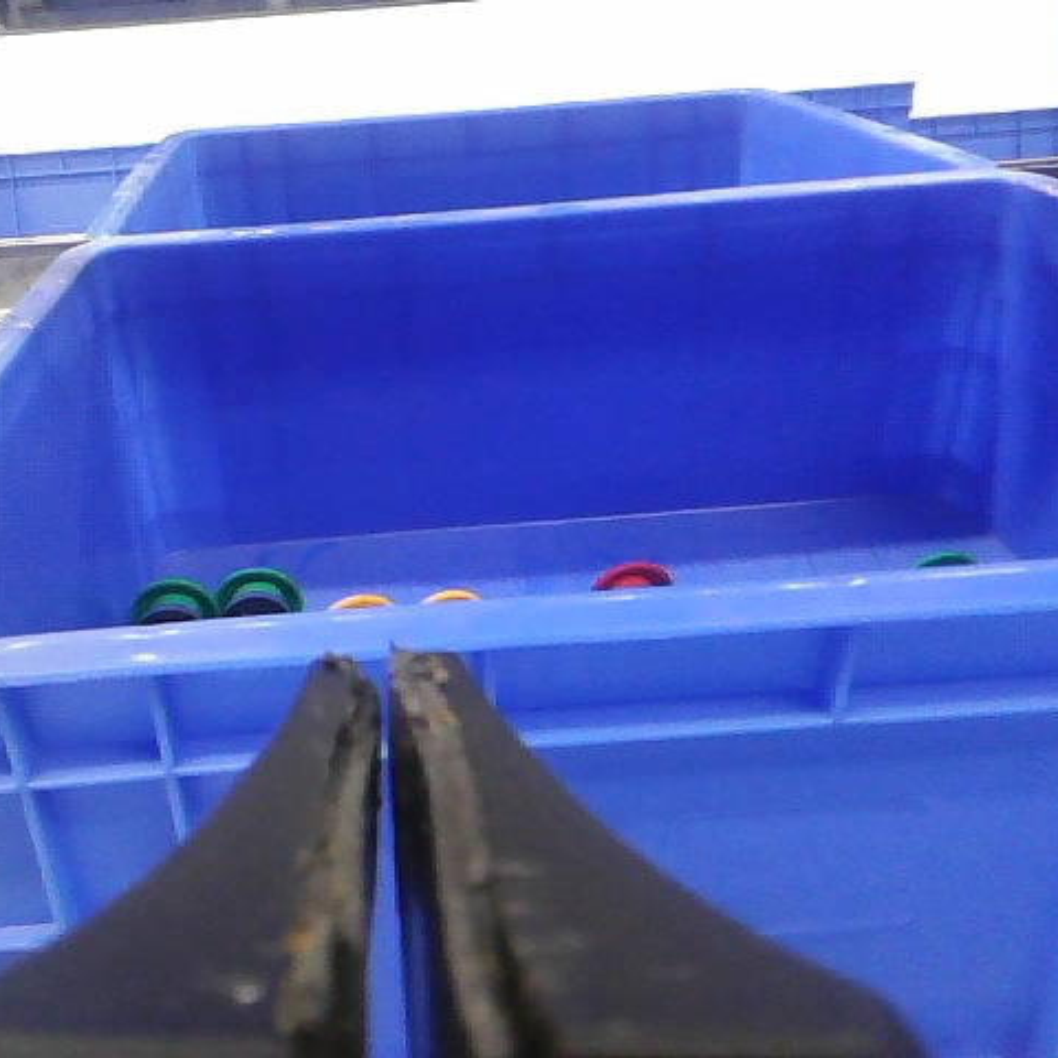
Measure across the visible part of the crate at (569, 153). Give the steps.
Real size ≈ 42.9 cm
Edge pixels: (119, 188), (888, 129)
Size in the image = sqrt((888 - 119)^2 + (188 - 129)^2) = 771 px
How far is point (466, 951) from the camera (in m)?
0.063
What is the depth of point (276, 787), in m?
0.084
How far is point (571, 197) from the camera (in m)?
0.774
